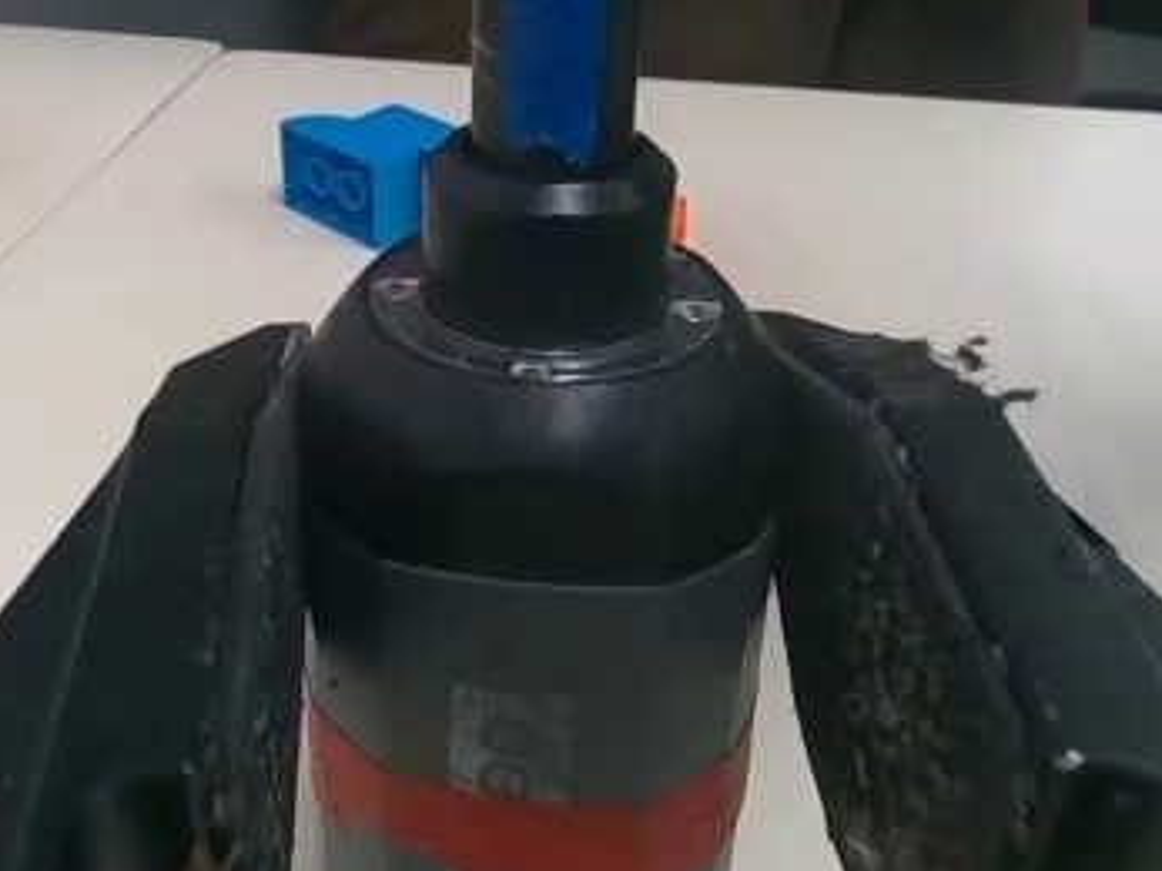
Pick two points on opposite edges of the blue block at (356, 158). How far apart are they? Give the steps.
Actual span ≈ 4.0 cm
Endpoints: (332, 229), (373, 112)
Span in the image = √((373 - 332)² + (229 - 112)²) = 124 px
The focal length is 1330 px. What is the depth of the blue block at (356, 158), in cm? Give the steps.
Distance = focal length · actual span / span in the image = 1330 · 4.0 / 124 = 42.9 cm
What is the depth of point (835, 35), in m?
0.66
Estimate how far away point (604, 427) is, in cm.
7.8
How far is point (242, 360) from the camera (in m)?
0.09
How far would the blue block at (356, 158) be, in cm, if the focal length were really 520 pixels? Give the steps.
Distance = focal length · actual span / span in the image = 520 · 4.0 / 124 = 16.8 cm
